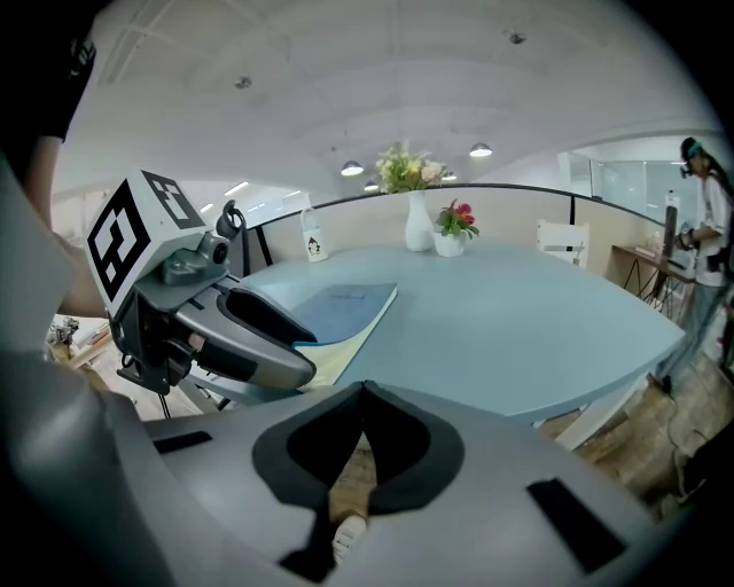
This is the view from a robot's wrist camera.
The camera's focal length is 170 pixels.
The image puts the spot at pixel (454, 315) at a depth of 8.0 in.
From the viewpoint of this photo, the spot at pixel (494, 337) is 6.1 in away.
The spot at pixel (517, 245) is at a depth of 19.4 in.
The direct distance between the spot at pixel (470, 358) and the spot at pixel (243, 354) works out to 6.9 in.
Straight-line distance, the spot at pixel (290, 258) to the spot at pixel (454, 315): 37.4 in.
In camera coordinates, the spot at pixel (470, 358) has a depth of 5.5 in.
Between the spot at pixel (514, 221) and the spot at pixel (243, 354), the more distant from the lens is the spot at pixel (514, 221).
